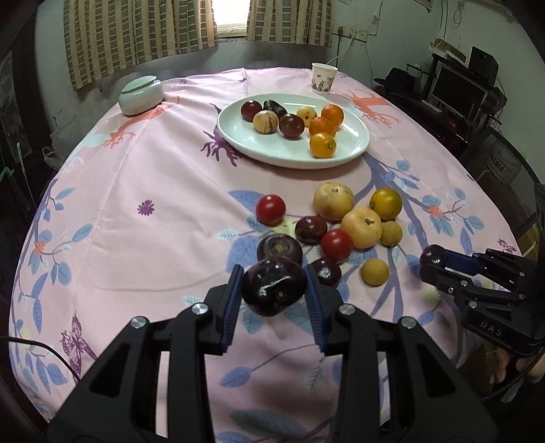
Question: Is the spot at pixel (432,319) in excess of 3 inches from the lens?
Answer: yep

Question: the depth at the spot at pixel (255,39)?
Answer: 30.8 inches

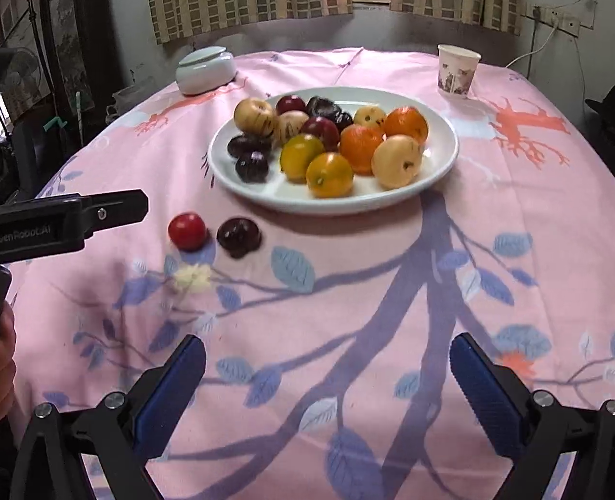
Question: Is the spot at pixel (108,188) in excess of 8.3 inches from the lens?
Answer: yep

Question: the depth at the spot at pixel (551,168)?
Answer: 9.6 inches

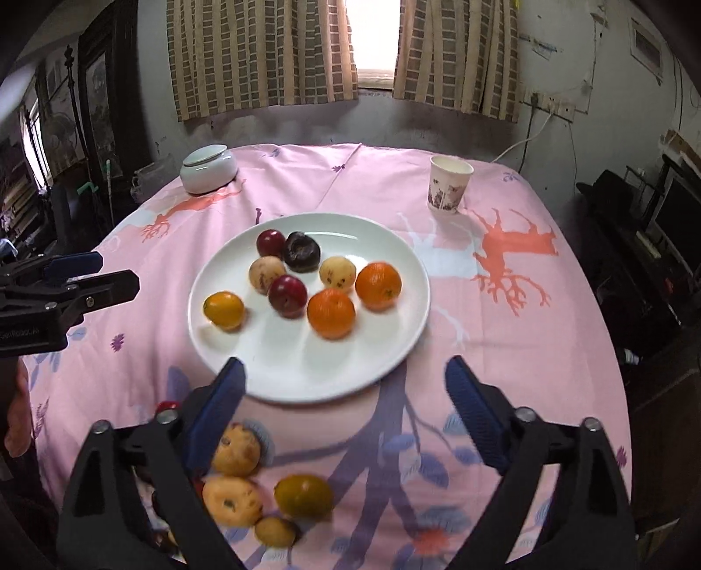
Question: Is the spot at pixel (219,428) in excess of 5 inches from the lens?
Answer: nope

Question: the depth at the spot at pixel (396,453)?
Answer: 7.2 inches

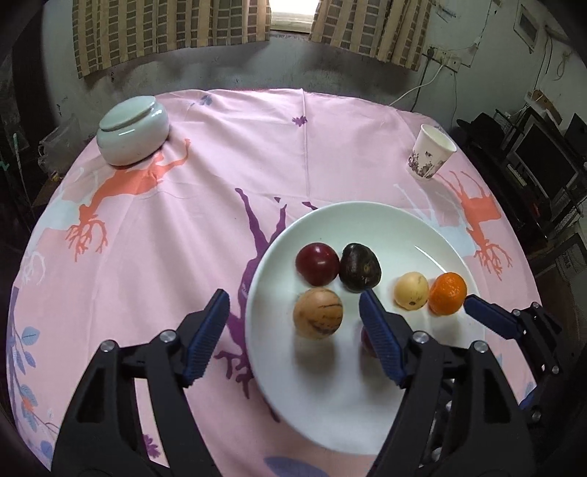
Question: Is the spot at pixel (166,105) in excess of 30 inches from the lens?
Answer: nope

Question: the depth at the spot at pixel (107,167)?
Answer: 11.1 inches

